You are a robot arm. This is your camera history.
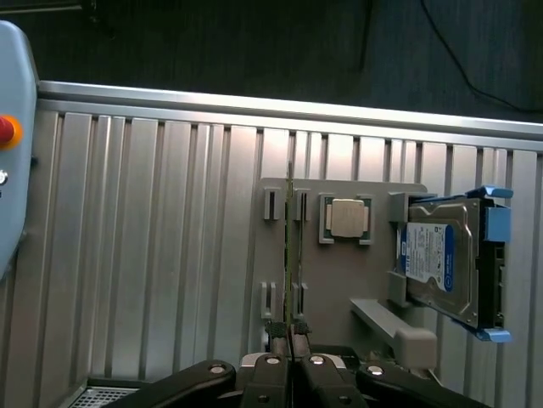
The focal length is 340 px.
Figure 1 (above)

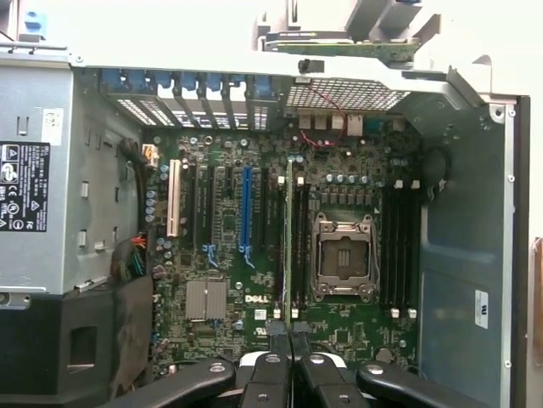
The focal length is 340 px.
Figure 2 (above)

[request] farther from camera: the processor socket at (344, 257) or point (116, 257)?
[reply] the processor socket at (344, 257)
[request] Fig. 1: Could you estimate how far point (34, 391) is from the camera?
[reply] 15.0 inches
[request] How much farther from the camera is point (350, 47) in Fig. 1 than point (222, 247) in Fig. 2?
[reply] 36.4 inches
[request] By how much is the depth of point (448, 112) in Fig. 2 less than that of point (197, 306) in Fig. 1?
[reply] 4.3 inches
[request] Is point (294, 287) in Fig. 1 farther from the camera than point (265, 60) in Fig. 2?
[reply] yes
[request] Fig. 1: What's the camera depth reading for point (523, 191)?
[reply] 16.7 inches
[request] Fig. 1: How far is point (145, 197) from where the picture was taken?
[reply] 15.7 inches
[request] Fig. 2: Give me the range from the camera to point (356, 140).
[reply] 15.5 inches
